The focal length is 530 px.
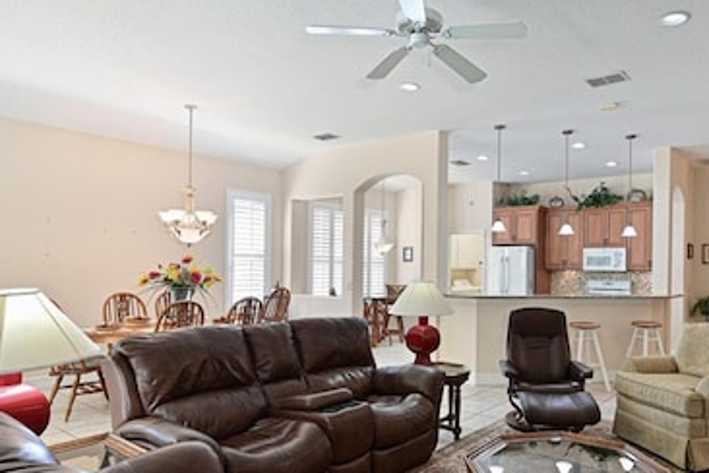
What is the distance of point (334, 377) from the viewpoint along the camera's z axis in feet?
11.9

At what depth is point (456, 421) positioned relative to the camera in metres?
3.96

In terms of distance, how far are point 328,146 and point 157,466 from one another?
18.2 ft

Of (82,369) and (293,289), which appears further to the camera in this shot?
(293,289)

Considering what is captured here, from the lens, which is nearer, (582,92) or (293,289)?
(582,92)

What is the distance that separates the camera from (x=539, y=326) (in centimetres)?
422

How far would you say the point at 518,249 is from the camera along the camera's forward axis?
8.80 metres

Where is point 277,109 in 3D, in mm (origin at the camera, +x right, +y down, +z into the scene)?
(-702, -1257, 5682)

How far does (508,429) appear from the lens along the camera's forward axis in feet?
13.2

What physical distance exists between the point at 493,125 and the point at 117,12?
3636mm

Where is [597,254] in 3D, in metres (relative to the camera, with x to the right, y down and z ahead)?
(3.90, 0.29, 7.95)

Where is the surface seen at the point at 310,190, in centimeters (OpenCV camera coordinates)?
(-54, -63, 788)

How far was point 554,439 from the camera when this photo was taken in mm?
2717

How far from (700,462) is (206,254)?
6317 mm

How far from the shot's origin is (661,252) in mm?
6305

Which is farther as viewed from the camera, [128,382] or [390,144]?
[390,144]

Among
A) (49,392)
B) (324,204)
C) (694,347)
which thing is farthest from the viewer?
(324,204)

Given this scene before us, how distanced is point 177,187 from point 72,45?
3155 mm

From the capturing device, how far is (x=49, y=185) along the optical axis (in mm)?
6462

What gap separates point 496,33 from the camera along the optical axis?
279 cm

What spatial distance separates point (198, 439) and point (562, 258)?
734cm

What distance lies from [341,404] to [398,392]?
0.48 meters

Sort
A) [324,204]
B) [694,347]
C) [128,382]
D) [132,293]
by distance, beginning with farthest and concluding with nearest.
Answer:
[324,204] → [132,293] → [694,347] → [128,382]
